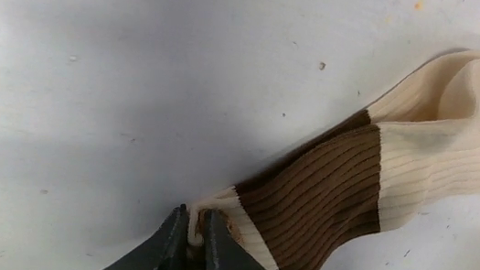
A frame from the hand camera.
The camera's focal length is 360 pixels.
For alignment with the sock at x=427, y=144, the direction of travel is right.
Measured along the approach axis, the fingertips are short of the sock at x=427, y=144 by 35 mm.
